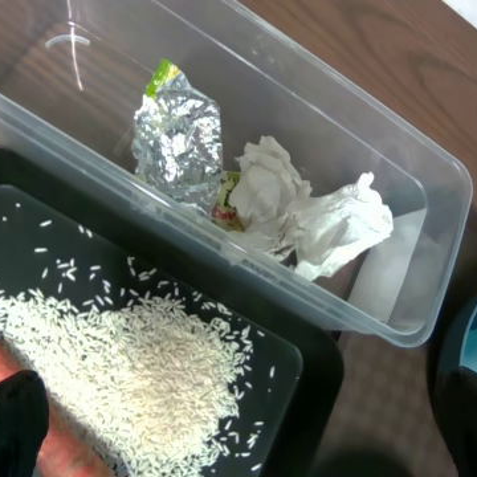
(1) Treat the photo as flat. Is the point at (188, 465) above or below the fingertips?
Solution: The point at (188, 465) appears below the fingertips in the photo.
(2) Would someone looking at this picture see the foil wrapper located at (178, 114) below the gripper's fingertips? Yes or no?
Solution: No.
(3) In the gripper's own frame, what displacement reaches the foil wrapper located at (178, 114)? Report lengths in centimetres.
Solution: Move 4.0 cm left, 2.1 cm up and 22.1 cm forward.
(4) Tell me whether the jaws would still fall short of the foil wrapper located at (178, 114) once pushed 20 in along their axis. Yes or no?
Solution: no
